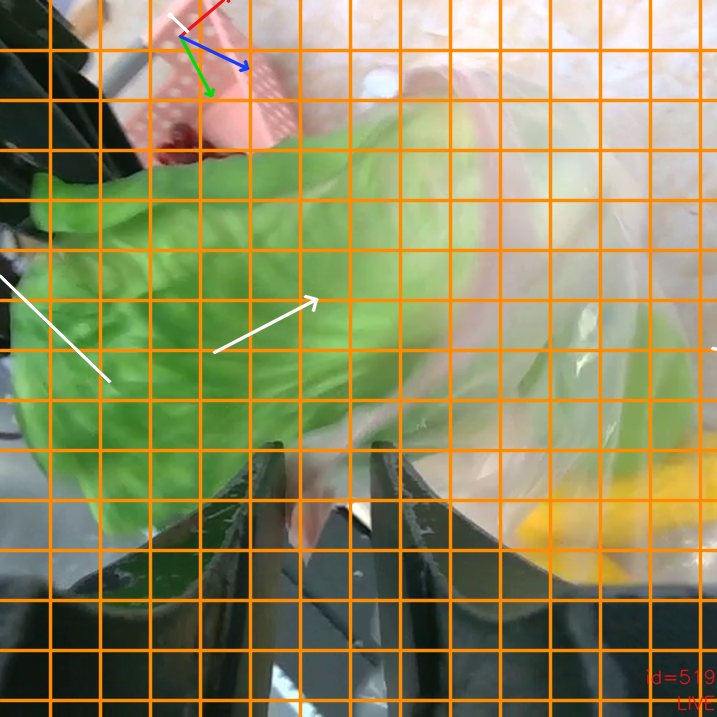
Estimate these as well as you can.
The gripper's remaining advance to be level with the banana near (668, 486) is 0.082 meters.
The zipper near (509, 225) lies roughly 0.070 meters from the fingertips.
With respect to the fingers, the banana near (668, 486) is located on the right.
